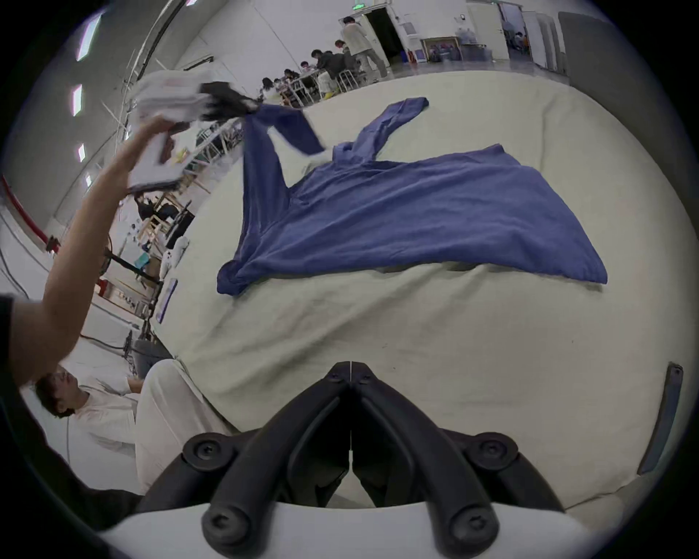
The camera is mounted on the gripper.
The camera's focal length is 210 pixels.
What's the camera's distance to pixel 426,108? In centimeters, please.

Pixel 426,108 sits about 41.1 centimeters away.

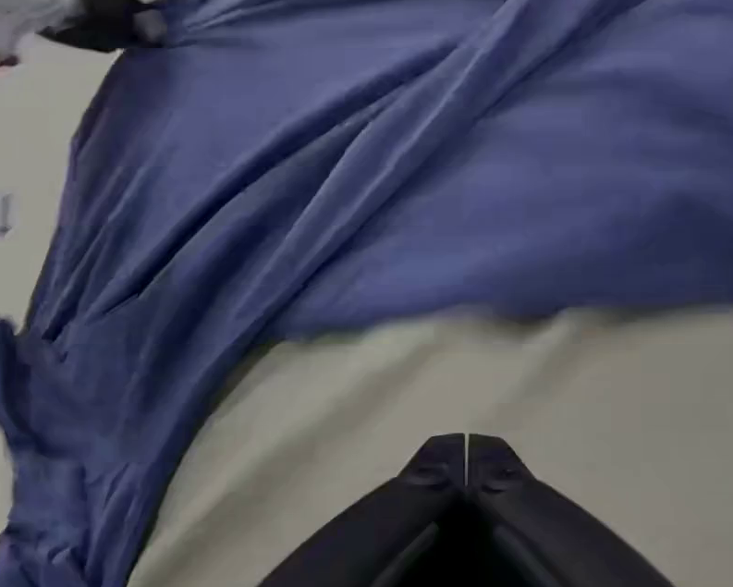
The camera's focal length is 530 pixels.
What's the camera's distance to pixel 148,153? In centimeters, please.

Pixel 148,153 sits about 32.5 centimeters away.

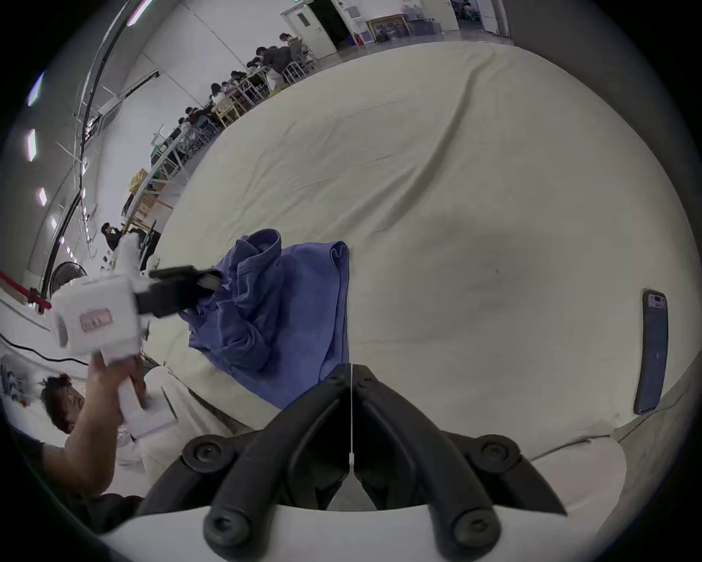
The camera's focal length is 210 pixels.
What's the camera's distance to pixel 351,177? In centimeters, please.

Pixel 351,177 sits about 29.2 centimeters away.

